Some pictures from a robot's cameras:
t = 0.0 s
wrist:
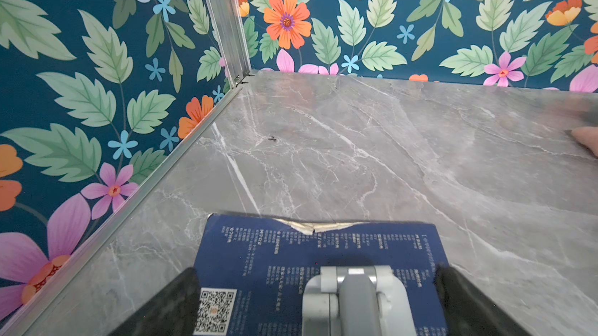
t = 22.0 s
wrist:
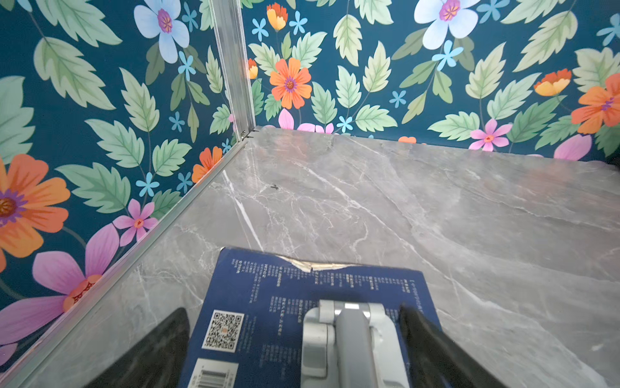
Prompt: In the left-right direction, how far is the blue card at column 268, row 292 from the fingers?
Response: 0.9 inches to the left

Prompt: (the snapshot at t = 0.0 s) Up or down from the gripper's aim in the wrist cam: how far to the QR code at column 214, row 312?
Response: 2.8 inches down

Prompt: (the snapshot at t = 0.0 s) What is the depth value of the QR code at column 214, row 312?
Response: ~6.1 inches

